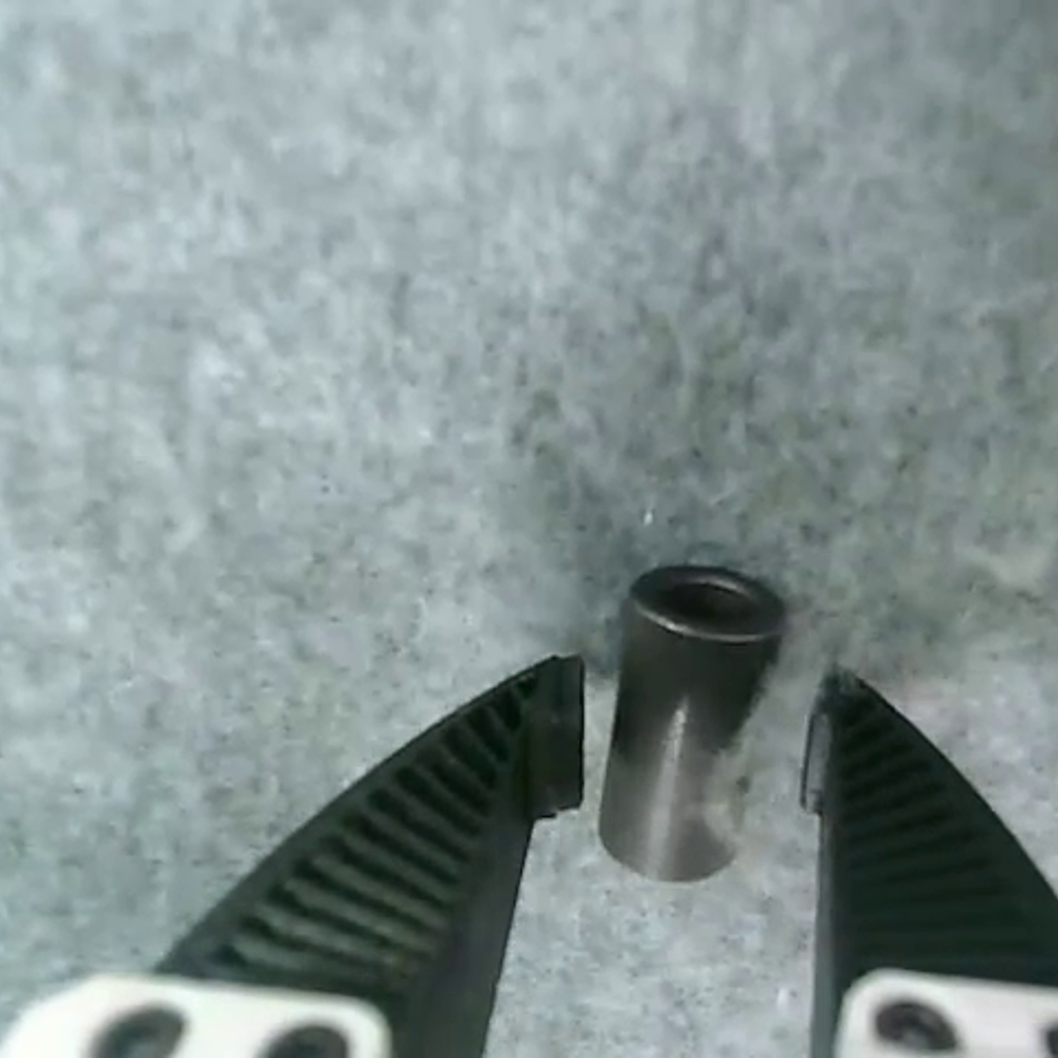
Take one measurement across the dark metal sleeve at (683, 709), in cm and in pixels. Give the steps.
Physical size ≈ 3.9 cm
Edges: (646, 876), (715, 567)
Apparent size = √((715 - 646)² + (876 - 567)²) = 317 px
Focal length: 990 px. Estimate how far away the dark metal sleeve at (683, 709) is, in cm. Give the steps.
Distance = focal length × physical size / apparent size = 990 × 3.9 / 317 = 12.2 cm
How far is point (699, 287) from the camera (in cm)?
10.7
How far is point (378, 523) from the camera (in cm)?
11.9
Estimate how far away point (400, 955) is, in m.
0.083
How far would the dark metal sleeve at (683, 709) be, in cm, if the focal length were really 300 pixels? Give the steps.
Distance = focal length × physical size / apparent size = 300 × 3.9 / 317 = 3.7 cm
